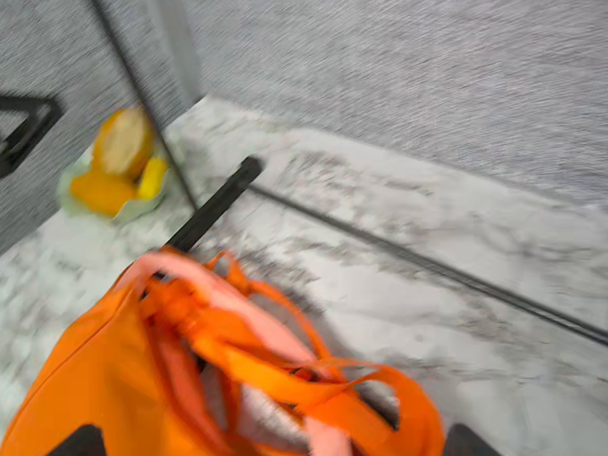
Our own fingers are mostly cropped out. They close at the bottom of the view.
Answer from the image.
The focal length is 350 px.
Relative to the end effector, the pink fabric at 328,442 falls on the right.
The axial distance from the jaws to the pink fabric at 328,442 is 6 in.
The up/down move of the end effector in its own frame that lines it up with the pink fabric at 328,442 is 8 in down.
